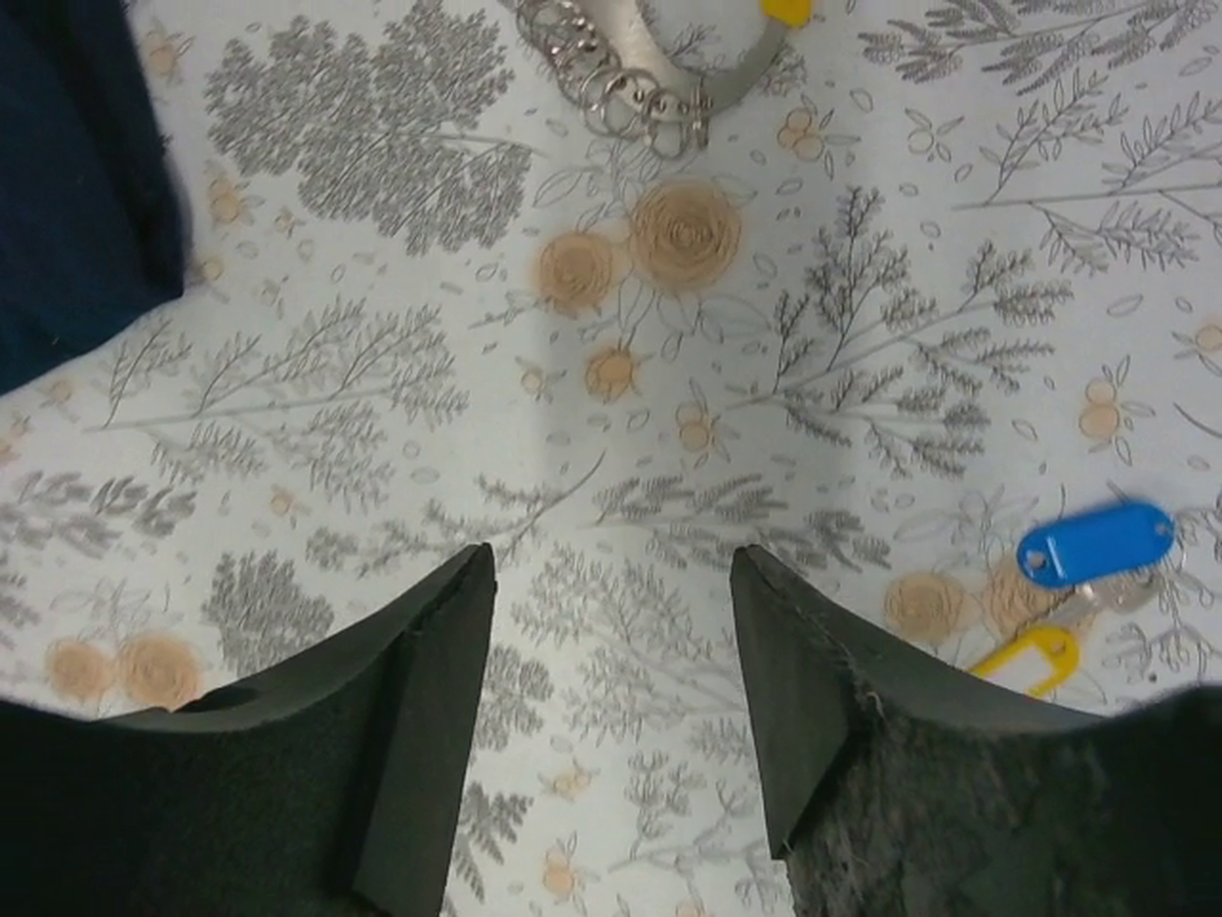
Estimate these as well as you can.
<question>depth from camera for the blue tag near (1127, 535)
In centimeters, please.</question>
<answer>Close to 25.0 cm.</answer>
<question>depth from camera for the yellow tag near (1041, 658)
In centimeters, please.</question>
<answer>Close to 26.6 cm.</answer>
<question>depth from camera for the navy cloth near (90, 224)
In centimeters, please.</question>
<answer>Close to 26.1 cm.</answer>
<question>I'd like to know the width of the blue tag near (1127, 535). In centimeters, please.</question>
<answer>My estimate is 2.2 cm.</answer>
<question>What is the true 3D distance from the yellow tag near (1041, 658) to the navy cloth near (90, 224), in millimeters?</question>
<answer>About 372 mm, straight-line.</answer>
